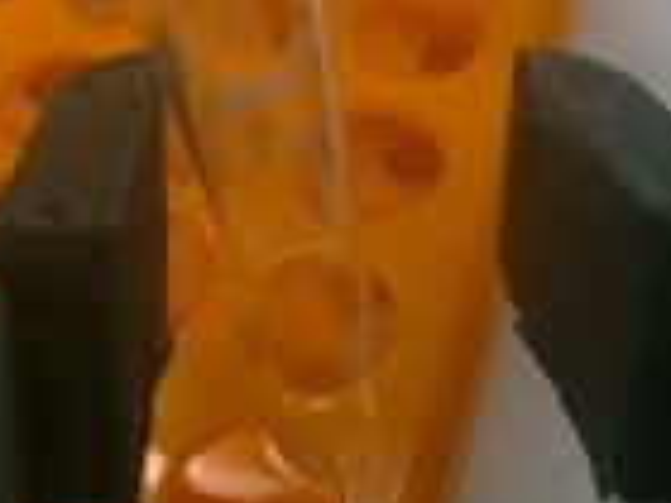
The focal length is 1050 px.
depth from camera for the point at x=414, y=146
No need to be exact.
Answer: About 136 mm
How far is it from the point at x=395, y=332 over to the point at x=615, y=395? No need to be exact.
Answer: About 39 mm
Can you tell how far the point at x=615, y=395 is from the camera? No need to be exact.
Answer: About 84 mm
What's the camera's distance to the point at x=342, y=246? No need to be exact.
Answer: About 116 mm
Tell me the distance between the point at x=467, y=45 and the point at x=342, y=246. No need to be exact.
Answer: About 44 mm
